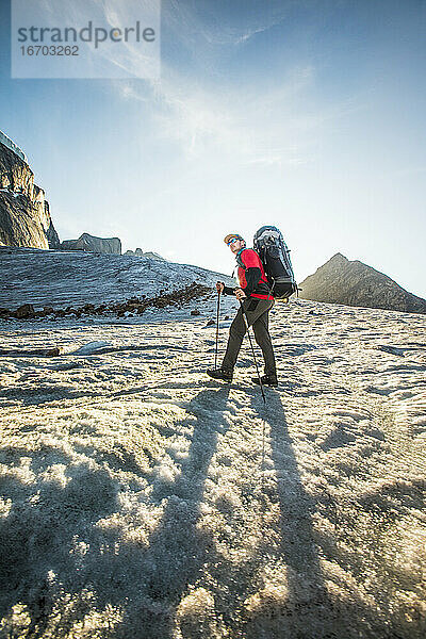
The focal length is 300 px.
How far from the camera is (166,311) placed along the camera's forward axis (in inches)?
516

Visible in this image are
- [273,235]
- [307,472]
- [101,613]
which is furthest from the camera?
[273,235]

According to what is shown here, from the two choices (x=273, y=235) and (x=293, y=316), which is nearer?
(x=273, y=235)

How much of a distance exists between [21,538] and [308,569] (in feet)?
5.67

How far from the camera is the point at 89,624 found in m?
1.39

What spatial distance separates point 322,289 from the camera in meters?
26.7

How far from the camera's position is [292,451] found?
2998mm

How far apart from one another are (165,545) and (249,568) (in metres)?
0.53

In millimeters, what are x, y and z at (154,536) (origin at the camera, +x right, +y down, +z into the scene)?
(-373, 1393, 1902)

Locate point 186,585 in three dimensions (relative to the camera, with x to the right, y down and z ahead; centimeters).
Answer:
(-14, 146, 163)

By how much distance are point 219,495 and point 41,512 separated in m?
1.24

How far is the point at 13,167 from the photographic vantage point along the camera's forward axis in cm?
7781

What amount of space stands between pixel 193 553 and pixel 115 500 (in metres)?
0.67

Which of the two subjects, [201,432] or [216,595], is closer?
[216,595]

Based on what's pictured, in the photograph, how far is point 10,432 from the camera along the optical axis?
272 cm

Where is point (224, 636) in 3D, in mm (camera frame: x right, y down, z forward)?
(53, 1508, 1409)

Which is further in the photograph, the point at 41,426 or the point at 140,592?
the point at 41,426

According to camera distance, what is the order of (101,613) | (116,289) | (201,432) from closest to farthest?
1. (101,613)
2. (201,432)
3. (116,289)

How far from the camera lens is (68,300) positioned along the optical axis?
1581 centimetres

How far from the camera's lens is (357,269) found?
25.6 m

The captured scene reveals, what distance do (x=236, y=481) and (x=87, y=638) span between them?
1369mm

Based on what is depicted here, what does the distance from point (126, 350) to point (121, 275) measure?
17.6 m

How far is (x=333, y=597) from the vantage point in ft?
5.24
